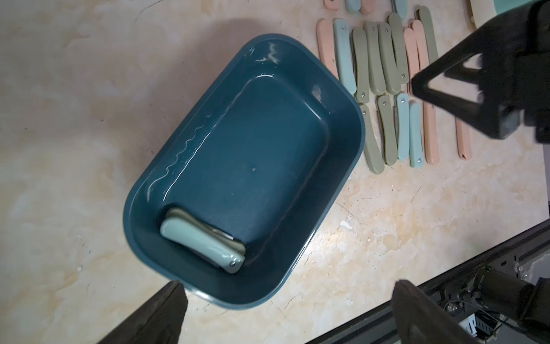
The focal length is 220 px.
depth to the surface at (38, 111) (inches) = 8.8
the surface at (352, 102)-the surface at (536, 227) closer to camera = surface at (352, 102)
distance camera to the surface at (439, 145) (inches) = 14.5
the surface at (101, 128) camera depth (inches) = 9.3
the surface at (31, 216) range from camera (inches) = 8.8
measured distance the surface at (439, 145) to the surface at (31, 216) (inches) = 21.4
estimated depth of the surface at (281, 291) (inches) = 11.6
